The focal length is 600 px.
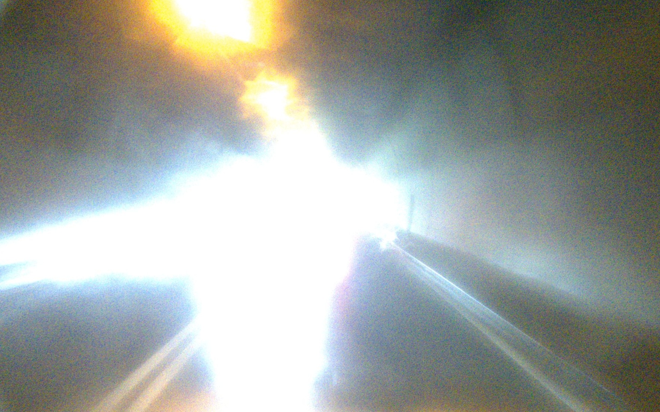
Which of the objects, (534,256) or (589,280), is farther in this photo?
(534,256)

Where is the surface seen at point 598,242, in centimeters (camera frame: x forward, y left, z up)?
(801, -362, -47)

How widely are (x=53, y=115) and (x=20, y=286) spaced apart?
230 inches

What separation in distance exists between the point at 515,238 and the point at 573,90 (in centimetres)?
359

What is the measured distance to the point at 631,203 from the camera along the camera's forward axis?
23.5 ft

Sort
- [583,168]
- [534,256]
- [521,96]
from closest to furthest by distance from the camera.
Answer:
[583,168], [534,256], [521,96]

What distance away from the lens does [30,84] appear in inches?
518

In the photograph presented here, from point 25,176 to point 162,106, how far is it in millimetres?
8326

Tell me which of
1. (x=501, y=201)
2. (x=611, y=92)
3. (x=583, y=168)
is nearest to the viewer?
(x=611, y=92)

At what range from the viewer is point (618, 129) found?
7.45 meters

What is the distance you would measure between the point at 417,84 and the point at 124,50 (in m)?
8.64

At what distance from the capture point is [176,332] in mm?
6794

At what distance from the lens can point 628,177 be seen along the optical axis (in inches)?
291

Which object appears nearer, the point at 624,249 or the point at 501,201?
the point at 624,249

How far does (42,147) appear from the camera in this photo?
14067 mm

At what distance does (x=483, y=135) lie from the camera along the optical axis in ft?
47.3

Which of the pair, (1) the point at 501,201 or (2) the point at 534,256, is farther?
(1) the point at 501,201

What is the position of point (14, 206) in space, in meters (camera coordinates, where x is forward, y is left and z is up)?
(12.94, 6.70, 0.00)

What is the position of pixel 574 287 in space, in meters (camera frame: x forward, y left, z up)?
(8.54, -3.51, -1.11)

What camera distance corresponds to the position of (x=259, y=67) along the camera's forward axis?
16019 millimetres

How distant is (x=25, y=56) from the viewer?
12.5 metres

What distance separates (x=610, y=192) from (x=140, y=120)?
16.1m

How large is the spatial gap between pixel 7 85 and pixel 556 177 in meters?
10.7
